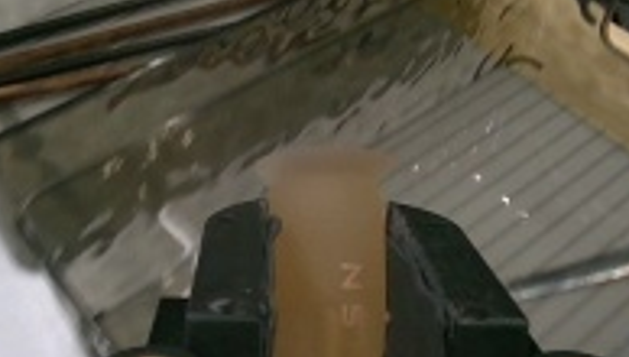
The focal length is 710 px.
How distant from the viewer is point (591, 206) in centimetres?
30.2

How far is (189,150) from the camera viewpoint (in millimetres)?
269

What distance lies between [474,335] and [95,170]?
0.645 feet

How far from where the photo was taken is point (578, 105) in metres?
0.34

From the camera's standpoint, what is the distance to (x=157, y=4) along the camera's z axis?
0.38 meters

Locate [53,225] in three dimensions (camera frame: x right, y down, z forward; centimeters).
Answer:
(-9.1, 1.6, 23.8)

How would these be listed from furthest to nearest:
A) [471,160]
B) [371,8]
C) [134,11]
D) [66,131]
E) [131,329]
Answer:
[134,11], [471,160], [371,8], [131,329], [66,131]

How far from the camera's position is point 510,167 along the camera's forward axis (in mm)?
315

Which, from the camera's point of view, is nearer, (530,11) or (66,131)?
(66,131)

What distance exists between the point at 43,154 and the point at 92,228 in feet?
0.14

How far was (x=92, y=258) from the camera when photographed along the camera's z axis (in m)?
0.27

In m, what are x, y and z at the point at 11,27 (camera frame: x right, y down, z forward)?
(-0.161, -0.080, 0.365)

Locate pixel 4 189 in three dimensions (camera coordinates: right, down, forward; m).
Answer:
(-0.103, 0.004, 0.226)

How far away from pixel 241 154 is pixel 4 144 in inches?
3.78

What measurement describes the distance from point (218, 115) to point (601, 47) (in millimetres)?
177

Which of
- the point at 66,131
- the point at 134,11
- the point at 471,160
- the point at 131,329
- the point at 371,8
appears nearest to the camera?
the point at 66,131

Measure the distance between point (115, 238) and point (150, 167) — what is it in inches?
1.38

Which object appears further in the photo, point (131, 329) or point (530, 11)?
point (530, 11)

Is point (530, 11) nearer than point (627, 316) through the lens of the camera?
No

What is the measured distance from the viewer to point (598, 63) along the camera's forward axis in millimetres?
330

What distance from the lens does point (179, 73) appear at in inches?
9.74

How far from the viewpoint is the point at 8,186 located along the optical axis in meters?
0.23

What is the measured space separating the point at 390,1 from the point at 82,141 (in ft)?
0.46
